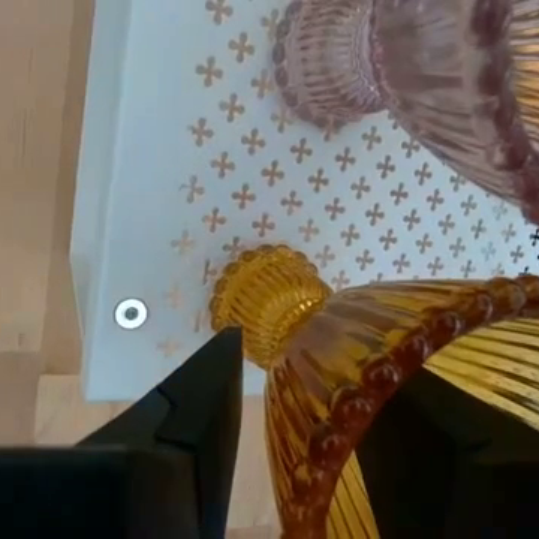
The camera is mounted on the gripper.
**Question:** Which side would I find the pinkish goblet at (x=493, y=90) on relative to my fingers, left or right?
**Answer:** right

